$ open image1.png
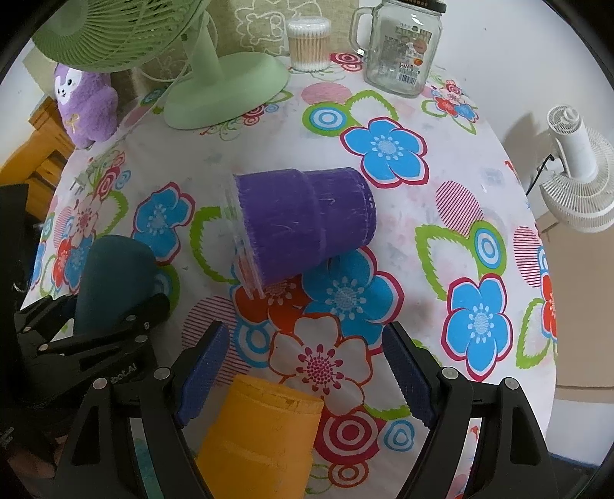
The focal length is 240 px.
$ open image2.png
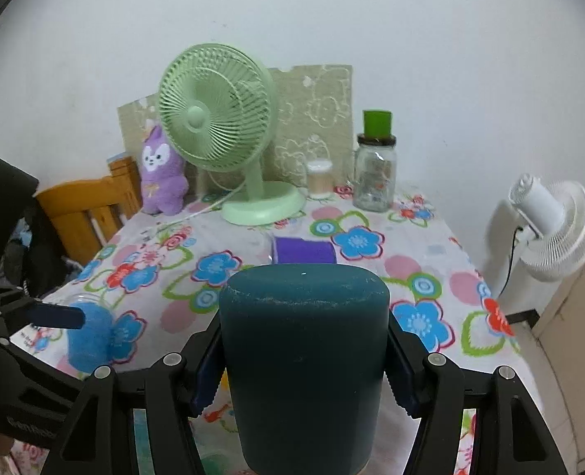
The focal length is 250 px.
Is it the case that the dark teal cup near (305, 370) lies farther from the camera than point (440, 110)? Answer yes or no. No.
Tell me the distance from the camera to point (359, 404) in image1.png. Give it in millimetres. Around 136 mm.
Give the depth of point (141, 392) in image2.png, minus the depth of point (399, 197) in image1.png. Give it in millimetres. -115 mm.
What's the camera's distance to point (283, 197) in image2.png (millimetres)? Around 504 mm.
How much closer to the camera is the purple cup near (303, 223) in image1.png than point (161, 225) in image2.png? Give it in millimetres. 397 mm.
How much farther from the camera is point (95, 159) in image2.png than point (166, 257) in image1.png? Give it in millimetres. 411 mm.
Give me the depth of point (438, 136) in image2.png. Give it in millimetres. Around 500 mm.
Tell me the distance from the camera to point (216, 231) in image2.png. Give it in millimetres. Around 459 mm.
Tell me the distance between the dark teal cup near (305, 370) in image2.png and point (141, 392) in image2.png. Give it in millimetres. Around 57 mm.
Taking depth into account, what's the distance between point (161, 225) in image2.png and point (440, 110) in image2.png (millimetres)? Around 689 mm.
